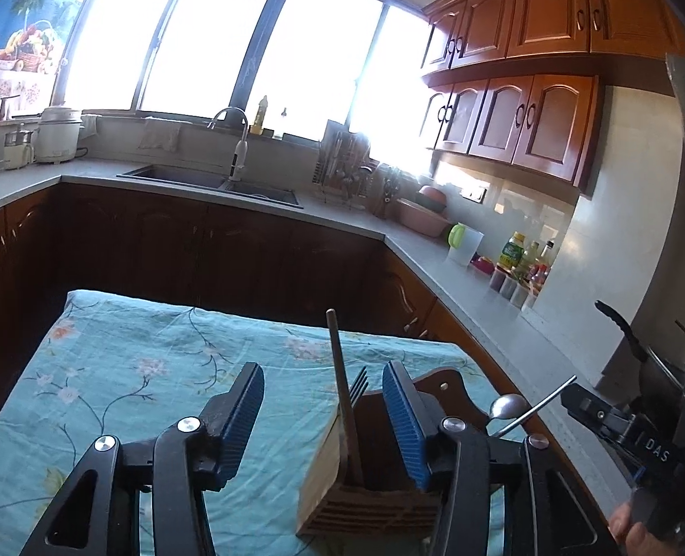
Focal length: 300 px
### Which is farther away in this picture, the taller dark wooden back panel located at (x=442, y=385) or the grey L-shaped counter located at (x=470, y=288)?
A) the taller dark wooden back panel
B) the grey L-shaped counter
B) the grey L-shaped counter

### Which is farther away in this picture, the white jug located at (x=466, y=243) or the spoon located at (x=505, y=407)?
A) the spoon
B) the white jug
B) the white jug

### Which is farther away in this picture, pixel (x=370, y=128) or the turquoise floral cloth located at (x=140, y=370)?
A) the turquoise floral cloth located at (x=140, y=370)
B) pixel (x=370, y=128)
B) pixel (x=370, y=128)

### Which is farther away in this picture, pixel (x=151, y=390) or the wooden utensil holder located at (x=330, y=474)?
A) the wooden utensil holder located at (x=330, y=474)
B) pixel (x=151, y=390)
B) pixel (x=151, y=390)

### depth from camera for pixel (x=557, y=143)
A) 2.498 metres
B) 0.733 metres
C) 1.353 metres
B) 0.733 metres

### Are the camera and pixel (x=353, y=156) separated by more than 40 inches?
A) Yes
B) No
A) Yes

